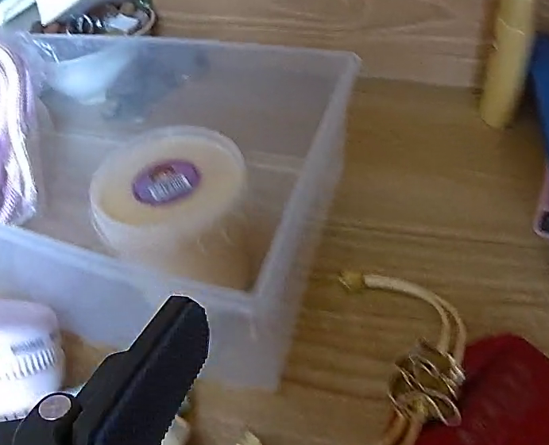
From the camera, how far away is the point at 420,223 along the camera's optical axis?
259 mm

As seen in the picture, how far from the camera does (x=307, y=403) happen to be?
19.5cm

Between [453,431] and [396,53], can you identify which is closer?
[453,431]

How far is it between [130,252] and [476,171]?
212 millimetres

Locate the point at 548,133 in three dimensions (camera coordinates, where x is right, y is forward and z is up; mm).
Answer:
(146, 231, 47)

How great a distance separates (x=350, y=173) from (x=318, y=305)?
0.10 meters

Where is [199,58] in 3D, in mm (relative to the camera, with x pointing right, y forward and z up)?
(-47, 274, 93)

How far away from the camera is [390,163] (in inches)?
11.69

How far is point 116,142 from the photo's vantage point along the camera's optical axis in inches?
13.02

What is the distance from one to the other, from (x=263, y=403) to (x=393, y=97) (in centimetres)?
24.7

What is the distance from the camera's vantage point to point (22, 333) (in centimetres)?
17.2

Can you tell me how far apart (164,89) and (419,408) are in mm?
236

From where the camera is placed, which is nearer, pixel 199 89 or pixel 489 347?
pixel 489 347

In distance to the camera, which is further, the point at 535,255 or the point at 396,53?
the point at 396,53

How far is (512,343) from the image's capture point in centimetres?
18.3

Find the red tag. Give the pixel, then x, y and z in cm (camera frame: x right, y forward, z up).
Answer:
(498,428), at (7.9, 16.0, -8.1)

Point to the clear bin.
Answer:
(299,198)

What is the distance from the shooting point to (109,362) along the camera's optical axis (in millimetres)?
89

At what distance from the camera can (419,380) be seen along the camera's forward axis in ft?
0.56
